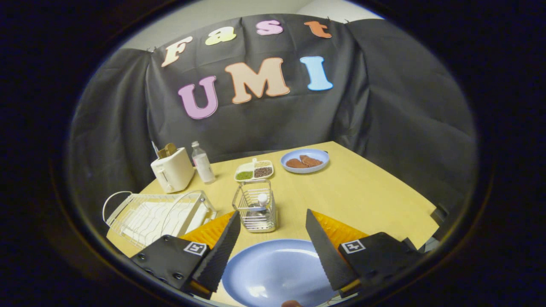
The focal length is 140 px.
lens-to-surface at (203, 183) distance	0.54m
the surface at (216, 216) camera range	0.34m
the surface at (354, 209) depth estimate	0.28m
